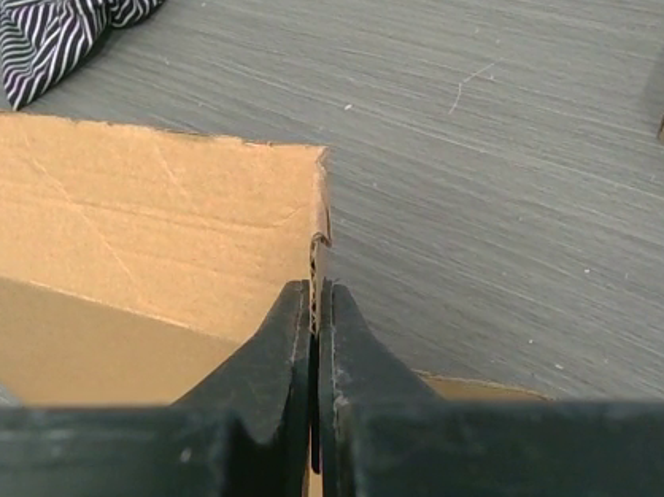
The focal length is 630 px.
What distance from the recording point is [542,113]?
445 mm

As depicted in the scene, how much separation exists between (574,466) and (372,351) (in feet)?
0.22

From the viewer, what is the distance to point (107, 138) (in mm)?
186

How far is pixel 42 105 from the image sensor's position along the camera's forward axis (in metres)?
0.57

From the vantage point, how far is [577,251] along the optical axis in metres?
0.40

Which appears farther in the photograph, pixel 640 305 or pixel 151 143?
pixel 640 305

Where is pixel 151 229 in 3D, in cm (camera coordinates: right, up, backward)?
(-5.2, 0.6, -18.0)

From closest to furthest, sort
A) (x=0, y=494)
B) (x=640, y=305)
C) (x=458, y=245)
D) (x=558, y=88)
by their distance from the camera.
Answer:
1. (x=0, y=494)
2. (x=640, y=305)
3. (x=458, y=245)
4. (x=558, y=88)

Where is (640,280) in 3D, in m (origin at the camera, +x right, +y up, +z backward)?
(0.188, -0.019, -0.382)

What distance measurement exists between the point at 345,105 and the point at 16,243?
0.33m

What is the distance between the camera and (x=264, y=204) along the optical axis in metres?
0.17

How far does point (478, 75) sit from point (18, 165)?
36.3 cm

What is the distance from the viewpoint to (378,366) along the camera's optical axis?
3.68 inches

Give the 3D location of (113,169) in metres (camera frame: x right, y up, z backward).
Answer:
(-0.065, 0.024, -0.185)

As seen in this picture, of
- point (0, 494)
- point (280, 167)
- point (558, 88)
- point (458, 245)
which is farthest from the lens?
point (558, 88)

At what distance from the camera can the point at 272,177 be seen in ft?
0.54

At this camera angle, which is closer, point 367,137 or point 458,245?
point 458,245

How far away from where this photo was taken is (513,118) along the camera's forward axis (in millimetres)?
449

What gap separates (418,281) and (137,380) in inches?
8.77

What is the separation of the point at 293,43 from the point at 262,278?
16.01 inches

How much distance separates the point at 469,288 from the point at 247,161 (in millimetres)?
266

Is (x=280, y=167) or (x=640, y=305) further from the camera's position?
(x=640, y=305)

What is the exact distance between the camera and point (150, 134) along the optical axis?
7.10 inches
